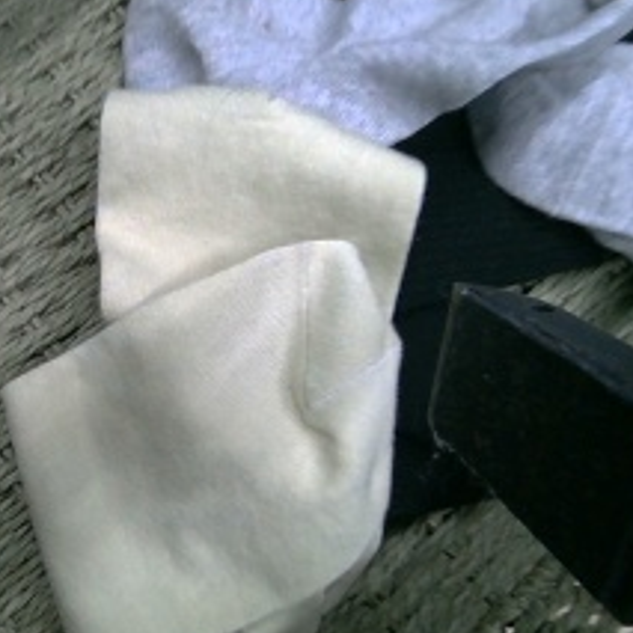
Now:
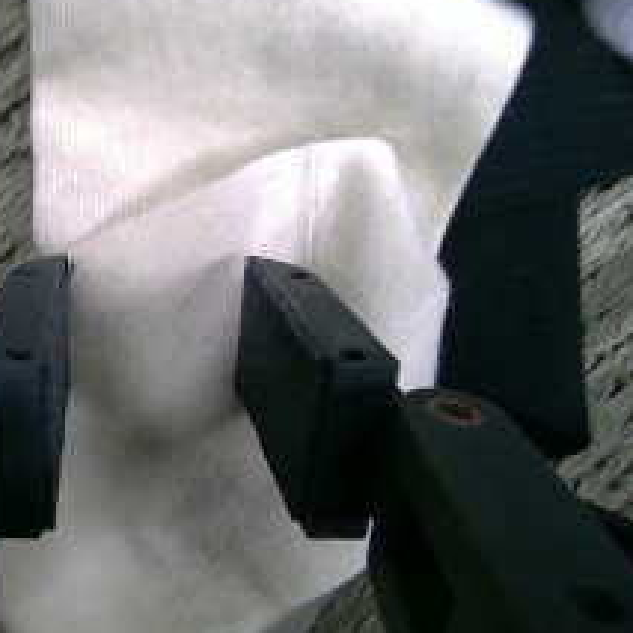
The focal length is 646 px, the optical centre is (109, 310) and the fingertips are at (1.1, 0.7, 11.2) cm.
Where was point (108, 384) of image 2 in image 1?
[159, 410]
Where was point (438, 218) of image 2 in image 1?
[387, 299]
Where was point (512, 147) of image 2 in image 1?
[438, 255]
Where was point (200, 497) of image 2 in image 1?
[226, 501]
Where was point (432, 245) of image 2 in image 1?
[383, 320]
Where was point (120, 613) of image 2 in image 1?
[161, 607]
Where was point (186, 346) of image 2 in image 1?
[215, 381]
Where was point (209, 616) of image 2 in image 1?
[232, 610]
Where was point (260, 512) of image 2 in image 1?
[273, 512]
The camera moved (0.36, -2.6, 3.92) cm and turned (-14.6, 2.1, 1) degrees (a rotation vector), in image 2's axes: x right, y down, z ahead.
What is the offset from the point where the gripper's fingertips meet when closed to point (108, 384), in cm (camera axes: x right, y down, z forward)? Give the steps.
Same point in image 1: (159, 410)
Lens distortion: small
Corrected for the turn = (159, 410) rotated by (14.6, -2.1, -1) degrees = (135, 244)
Shift in y = 244 - 384 = -140 px
Pixels from centre = 244 - 310 = -66 px
Depth = (focal length · move down - pixels from centre · move ahead) / shift = (646 · (-2.6) - (-66) · 3.92) / (-140) = (-1679.6 - (-258.72)) / (-140) = -1420.88 / (-140) = 10.1 cm
Right of the camera = (x - centre x) · depth / focal length = (108 - 109) · 10.1 / 646 = 0.0 cm
Down from the camera = (y - centre y) · depth / focal length = (384 - 310) · 10.1 / 646 = 1.2 cm
From the fingertips = (right, down, depth) - fingertips = (0.0, 1.2, 10.1) - (1.1, 0.7, 11.2) = (-1.1, 0.5, -1.1) cm
If I closed now, would that point be between the fingertips? yes
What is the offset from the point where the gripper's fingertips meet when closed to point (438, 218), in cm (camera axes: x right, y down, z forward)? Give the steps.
Same point in image 1: (387, 299)
Lens distortion: small
Corrected for the turn = (387, 299) rotated by (14.6, -2.1, -1) degrees = (368, 127)
Shift in y = 127 - 218 = -91 px
Pixels from centre = 127 - 310 = -183 px
Depth = (focal length · move down - pixels from centre · move ahead) / shift = (646 · (-2.6) - (-183) · 3.92) / (-91) = (-1679.6 - (-717.36)) / (-91) = -962.24 / (-91) = 10.6 cm
Right of the camera = (x - centre x) · depth / focal length = (438 - 109) · 10.6 / 646 = 5.4 cm
Down from the camera = (y - centre y) · depth / focal length = (218 - 310) · 10.6 / 646 = -1.5 cm
From the fingertips = (right, down, depth) - fingertips = (5.4, -1.5, 10.6) - (1.1, 0.7, 11.2) = (4.3, -2.2, -0.6) cm
If I closed now, would that point be between the fingertips? no
